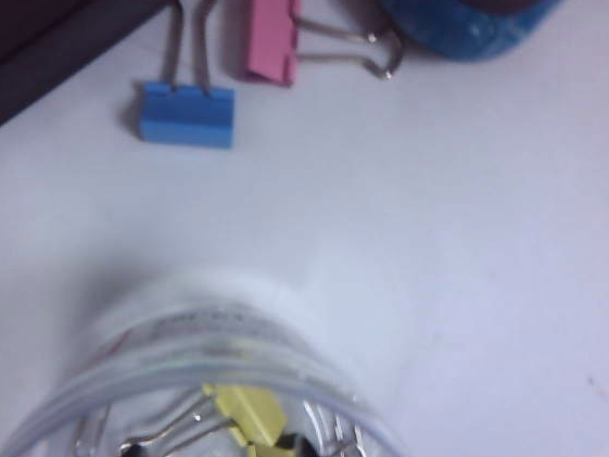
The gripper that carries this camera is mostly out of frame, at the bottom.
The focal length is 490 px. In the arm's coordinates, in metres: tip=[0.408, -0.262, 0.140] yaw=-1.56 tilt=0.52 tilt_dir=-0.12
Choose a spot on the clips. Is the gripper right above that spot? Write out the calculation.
Clips: pixel (253, 414)
Going straight down, the gripper lands at: (226, 386)
Offset right in the picture ≈ 0.009 m
Offset up in the picture ≈ -0.007 m
Picture right, in the arm's axes = (cos(yaw), sin(yaw)) = (cos(-1.56), sin(-1.56)) = (0.011, -1.000)
Picture up, in the arm's axes = (-sin(yaw), cos(yaw)) = (1.000, 0.011)
Move = offset right * picture right + offset up * picture up = 0.009 * (0.011, -1.000) + (-0.007) * (1.000, 0.011) = (-0.007, -0.009) m
Target = tip + move = (0.408, -0.262) + (-0.007, -0.009) = (0.401, -0.271) m
Distance to move = sqrt((-0.007)^2 + (-0.009)^2) = 0.011 m
Lined up (within 0.02 m)? 0.011 < 0.02, so yes
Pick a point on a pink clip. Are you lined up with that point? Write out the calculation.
Pink clip: pixel (274, 39)
Going straight down, the gripper lands at: (226, 386)
Offset right in the picture ≈ 0.011 m
Offset up in the picture ≈ 0.101 m
Picture right, in the arm's axes = (cos(yaw), sin(yaw)) = (cos(-1.56), sin(-1.56)) = (0.011, -1.000)
Picture up, in the arm's axes = (-sin(yaw), cos(yaw)) = (1.000, 0.011)
Move = offset right * picture right + offset up * picture up = 0.011 * (0.011, -1.000) + 0.101 * (1.000, 0.011) = (0.101, -0.010) m
Target = tip + move = (0.408, -0.262) + (0.101, -0.010) = (0.509, -0.272) m
Distance to move = sqrt(0.101^2 + (-0.010)^2) = 0.101 m
Lined up (within 0.02 m)? 0.101 >= 0.02, so no
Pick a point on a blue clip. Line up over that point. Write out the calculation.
Blue clip: pixel (188, 114)
Going straight down, the gripper lands at: (226, 386)
Offset right in the picture ≈ -0.012 m
Offset up in the picture ≈ 0.078 m
Picture right, in the arm's axes = (cos(yaw), sin(yaw)) = (cos(-1.56), sin(-1.56)) = (0.011, -1.000)
Picture up, in the arm's axes = (-sin(yaw), cos(yaw)) = (1.000, 0.011)
Move = offset right * picture right + offset up * picture up = -0.012 * (0.011, -1.000) + 0.078 * (1.000, 0.011) = (0.078, 0.013) m
Target = tip + move = (0.408, -0.262) + (0.078, 0.013) = (0.486, -0.249) m
Distance to move = sqrt(0.078^2 + 0.013^2) = 0.079 m
Lined up to begin with (within 0.02 m)? 0.079 >= 0.02, so no
